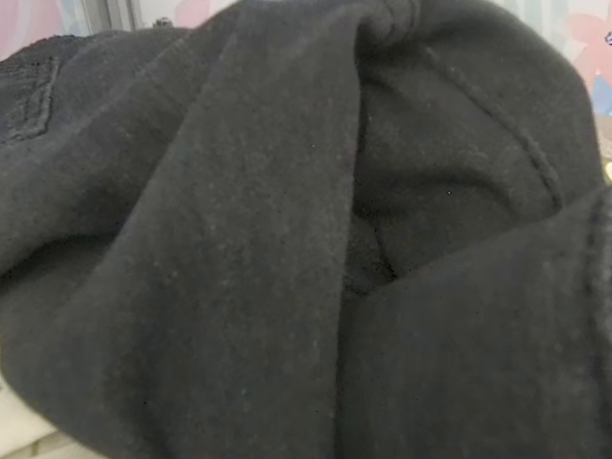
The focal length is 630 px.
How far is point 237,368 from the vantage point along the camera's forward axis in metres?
0.110

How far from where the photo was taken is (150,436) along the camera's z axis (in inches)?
4.67

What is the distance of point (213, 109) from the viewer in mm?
115

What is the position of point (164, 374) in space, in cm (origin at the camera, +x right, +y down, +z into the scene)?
(-2.4, 2.3, 11.5)

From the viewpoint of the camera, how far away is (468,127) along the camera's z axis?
0.445 feet

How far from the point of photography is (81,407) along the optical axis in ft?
0.401

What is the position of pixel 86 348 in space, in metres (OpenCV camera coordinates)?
(-0.039, 0.020, 0.119)

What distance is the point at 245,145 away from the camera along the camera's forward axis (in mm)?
112

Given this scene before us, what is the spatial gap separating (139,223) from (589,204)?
7.6 centimetres

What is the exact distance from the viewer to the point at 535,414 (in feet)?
0.258

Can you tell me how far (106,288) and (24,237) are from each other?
0.143ft

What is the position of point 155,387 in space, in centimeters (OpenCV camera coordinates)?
(-2.6, 2.6, 11.6)

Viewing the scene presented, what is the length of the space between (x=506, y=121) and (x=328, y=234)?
5.5 centimetres

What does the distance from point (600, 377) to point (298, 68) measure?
0.227 feet

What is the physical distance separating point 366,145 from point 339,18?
0.093 ft

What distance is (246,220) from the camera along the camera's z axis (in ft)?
0.364

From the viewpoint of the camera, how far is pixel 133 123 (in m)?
0.137
